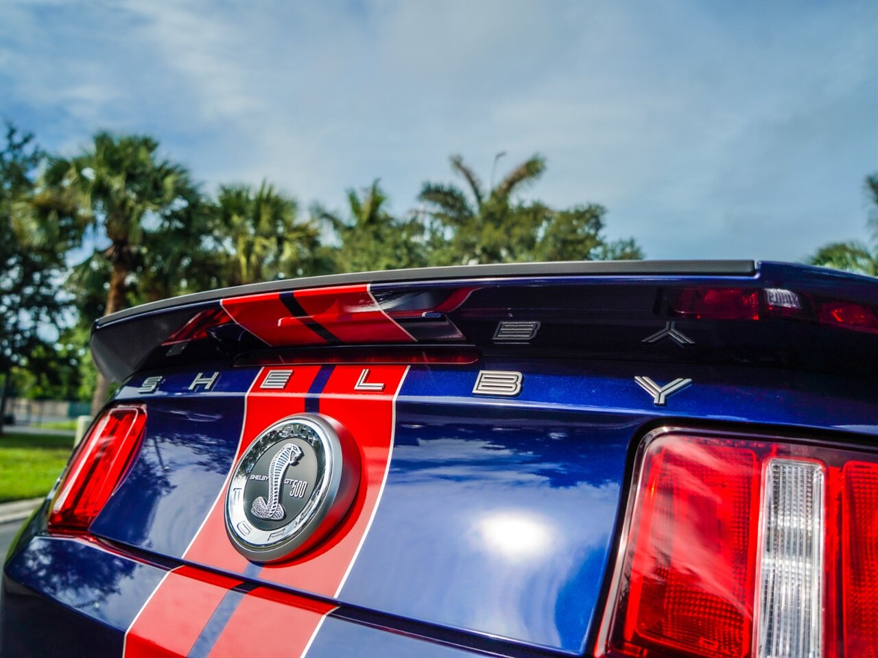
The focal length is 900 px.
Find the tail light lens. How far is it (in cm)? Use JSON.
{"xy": [97, 467], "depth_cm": 114.4}
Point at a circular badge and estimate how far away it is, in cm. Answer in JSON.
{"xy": [291, 487], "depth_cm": 89.8}
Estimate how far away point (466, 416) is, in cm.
86.8
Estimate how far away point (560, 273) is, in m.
0.81
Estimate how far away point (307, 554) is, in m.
0.87
